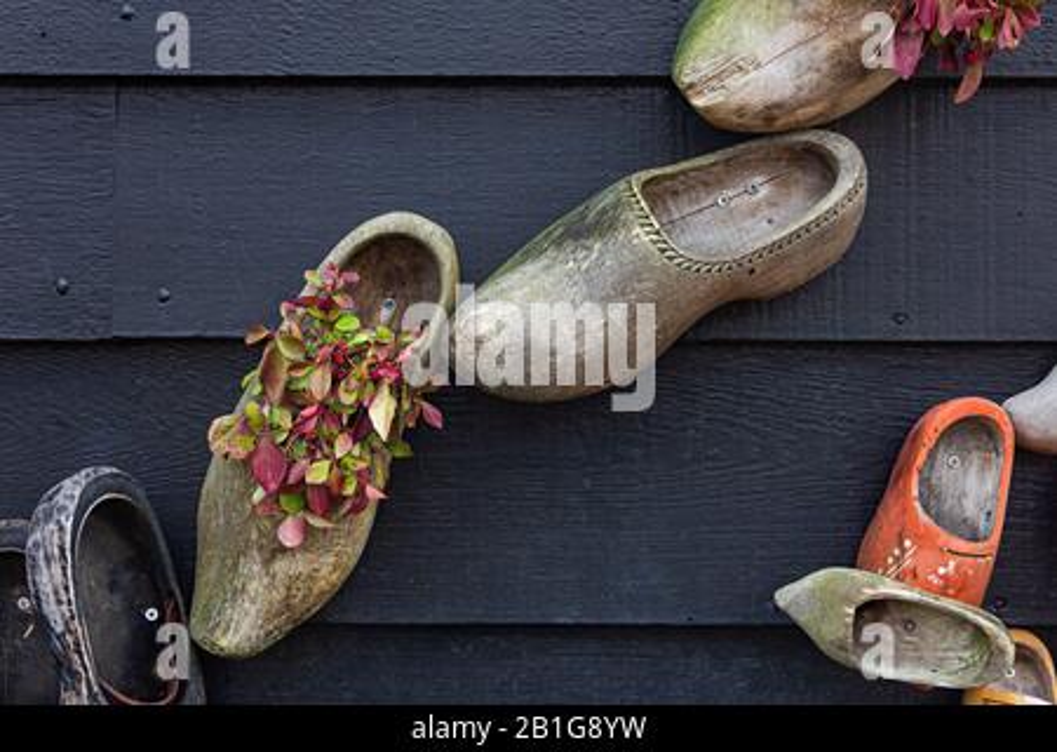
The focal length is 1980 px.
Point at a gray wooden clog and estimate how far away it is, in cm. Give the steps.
Position in the image: (229, 520)
Endpoints: (224, 656), (426, 219)
Apparent size = √((426 − 224)² + (656 − 219)²) = 481 px
Physical size ≈ 30.4 cm
Distance from the camera = focal length × physical size / apparent size = 1980 × 30.4 / 481 = 125.1 cm
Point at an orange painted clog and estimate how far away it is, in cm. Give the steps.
Position in the image: (945, 501)
Endpoints: (919, 586), (980, 400)
Apparent size = √((980 − 919)² + (586 − 400)²) = 196 px
Physical size ≈ 12.5 cm
Distance from the camera = focal length × physical size / apparent size = 1980 × 12.5 / 196 = 126.3 cm
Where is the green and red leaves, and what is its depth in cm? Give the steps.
Position in the image: (322, 410)
Endpoints: (292, 546), (353, 273)
Apparent size = √((353 − 292)² + (546 − 273)²) = 280 px
Physical size ≈ 17.0 cm
Distance from the camera = focal length × physical size / apparent size = 1980 × 17.0 / 280 = 120.2 cm
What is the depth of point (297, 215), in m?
1.293
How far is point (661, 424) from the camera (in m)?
1.304
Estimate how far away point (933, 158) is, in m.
1.296
